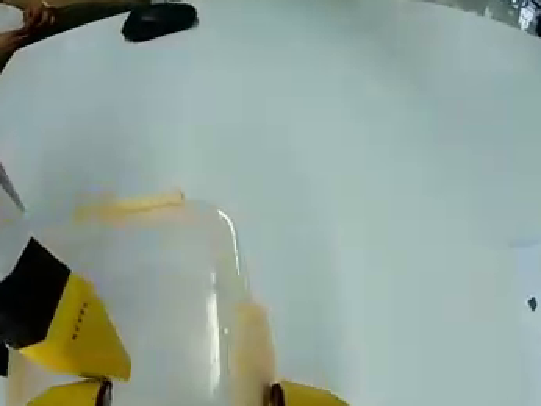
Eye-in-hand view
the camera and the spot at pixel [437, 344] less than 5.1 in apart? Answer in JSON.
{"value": false}
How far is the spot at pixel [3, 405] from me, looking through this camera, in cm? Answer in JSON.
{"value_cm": 14.4}
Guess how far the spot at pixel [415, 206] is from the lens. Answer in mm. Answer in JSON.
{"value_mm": 246}
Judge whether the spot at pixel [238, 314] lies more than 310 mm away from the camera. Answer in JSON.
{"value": false}
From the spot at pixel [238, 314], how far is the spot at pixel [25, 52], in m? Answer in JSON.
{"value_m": 0.529}
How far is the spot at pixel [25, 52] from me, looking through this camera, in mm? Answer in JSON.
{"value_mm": 390}
